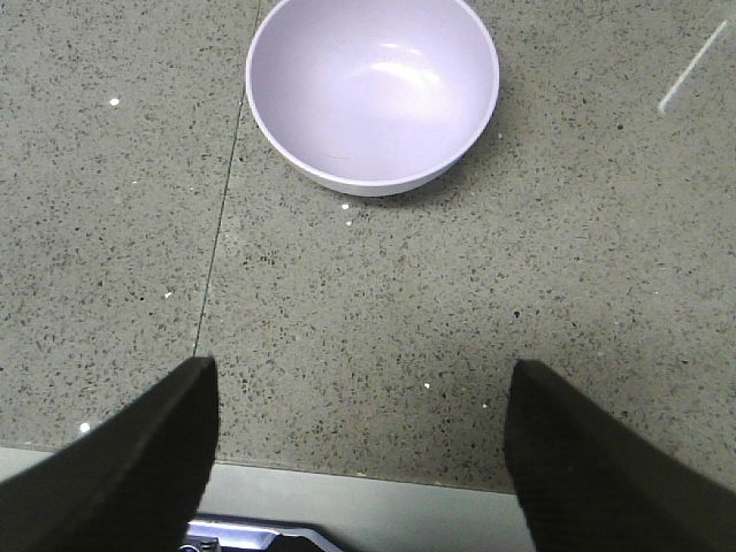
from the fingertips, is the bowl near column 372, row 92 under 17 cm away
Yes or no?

No.

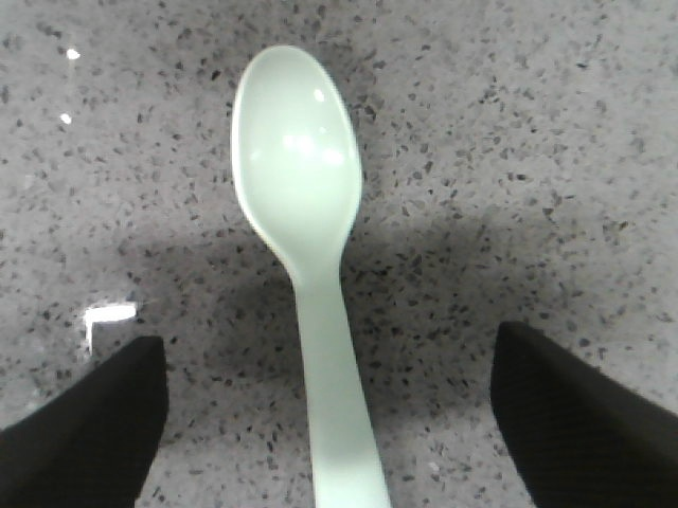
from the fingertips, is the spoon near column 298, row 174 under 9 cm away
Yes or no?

Yes.

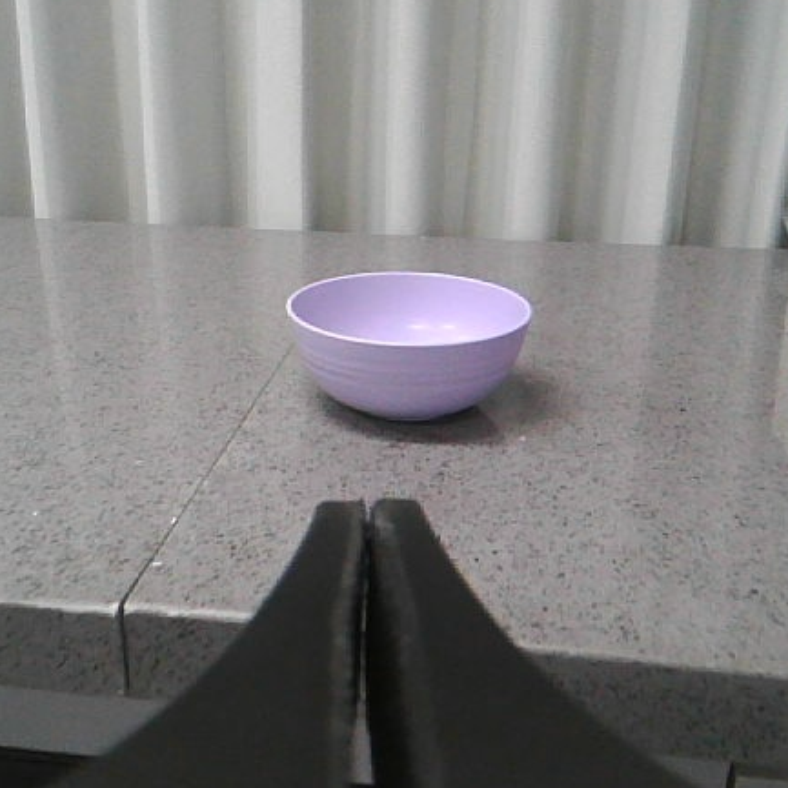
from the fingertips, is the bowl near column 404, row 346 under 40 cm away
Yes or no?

Yes.

